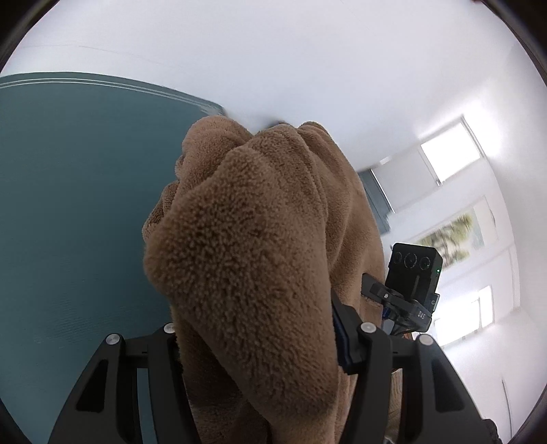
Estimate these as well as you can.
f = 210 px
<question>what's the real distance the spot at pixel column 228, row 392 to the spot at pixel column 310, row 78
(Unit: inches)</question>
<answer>Straight line: 28.4 inches.</answer>
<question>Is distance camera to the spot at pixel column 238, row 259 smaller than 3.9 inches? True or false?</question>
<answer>True.</answer>
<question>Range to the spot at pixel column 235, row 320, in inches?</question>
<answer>Maybe 2.4 inches.</answer>
